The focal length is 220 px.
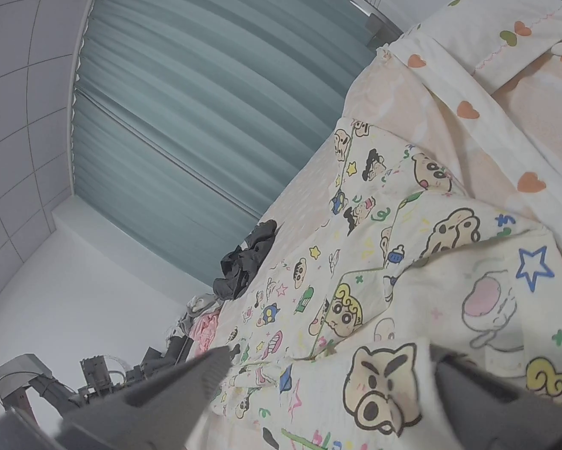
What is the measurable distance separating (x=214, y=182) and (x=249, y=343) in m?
1.725

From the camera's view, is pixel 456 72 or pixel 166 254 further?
pixel 166 254

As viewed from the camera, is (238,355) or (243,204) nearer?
(238,355)

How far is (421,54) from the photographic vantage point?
0.198 m

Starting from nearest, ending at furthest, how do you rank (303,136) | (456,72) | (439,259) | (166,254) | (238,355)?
(439,259) → (456,72) → (238,355) → (303,136) → (166,254)

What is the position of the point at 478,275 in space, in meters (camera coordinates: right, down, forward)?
(0.115, 0.029, 0.096)

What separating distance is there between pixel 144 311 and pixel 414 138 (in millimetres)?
3089

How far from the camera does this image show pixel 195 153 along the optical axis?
5.921 ft

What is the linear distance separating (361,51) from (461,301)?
157.1cm

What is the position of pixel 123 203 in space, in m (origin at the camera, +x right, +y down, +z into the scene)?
(-1.869, -0.268, 2.363)

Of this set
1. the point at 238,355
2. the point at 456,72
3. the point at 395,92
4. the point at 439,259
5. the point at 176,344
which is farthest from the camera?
the point at 176,344

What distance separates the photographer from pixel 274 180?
178.3cm

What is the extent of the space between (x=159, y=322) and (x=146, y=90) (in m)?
2.460

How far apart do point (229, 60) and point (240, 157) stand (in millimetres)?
717

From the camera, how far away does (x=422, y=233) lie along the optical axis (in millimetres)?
148

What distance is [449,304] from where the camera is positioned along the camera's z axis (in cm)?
10.4

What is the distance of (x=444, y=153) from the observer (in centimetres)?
16.1

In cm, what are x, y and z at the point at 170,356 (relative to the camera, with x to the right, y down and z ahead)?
(-133.1, 148.4, 222.8)

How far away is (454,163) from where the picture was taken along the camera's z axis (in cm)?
15.1

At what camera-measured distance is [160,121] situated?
168.9 centimetres

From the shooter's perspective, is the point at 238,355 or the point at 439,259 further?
the point at 238,355

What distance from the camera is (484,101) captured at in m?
0.141

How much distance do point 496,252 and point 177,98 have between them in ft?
6.582
